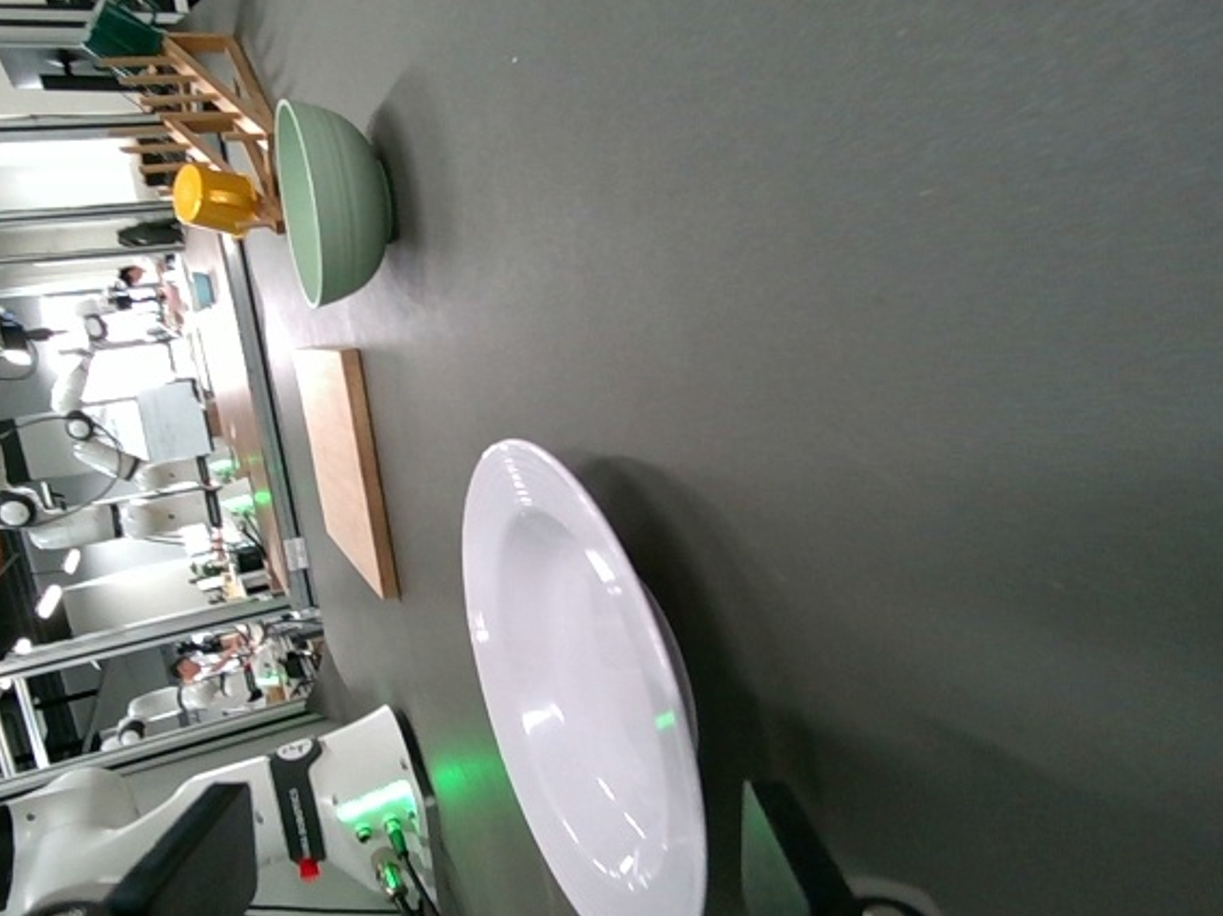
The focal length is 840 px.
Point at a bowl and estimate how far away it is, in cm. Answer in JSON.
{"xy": [331, 178], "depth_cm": 50.5}
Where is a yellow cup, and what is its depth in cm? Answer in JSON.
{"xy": [217, 199], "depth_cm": 93.9}
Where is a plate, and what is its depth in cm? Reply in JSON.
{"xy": [582, 675], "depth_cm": 38.6}
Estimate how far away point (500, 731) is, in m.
0.438
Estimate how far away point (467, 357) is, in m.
0.475
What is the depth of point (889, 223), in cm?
19.0
